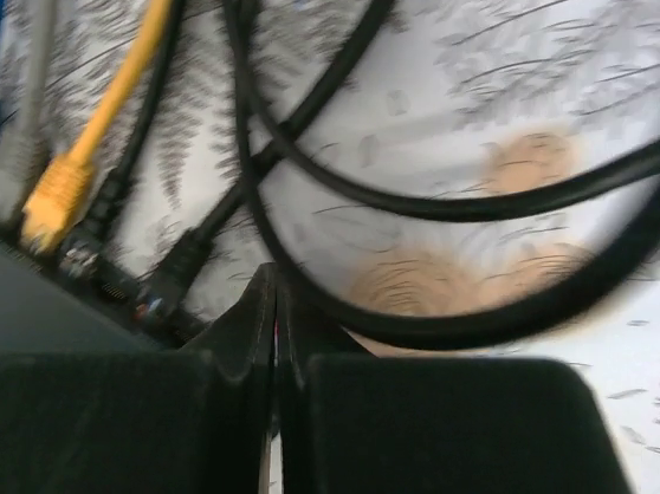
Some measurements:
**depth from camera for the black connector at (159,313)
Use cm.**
15.0 cm.

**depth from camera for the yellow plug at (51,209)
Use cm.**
14.1 cm.

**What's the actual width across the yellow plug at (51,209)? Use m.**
0.014 m.

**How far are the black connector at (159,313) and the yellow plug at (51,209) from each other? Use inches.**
1.8 in.

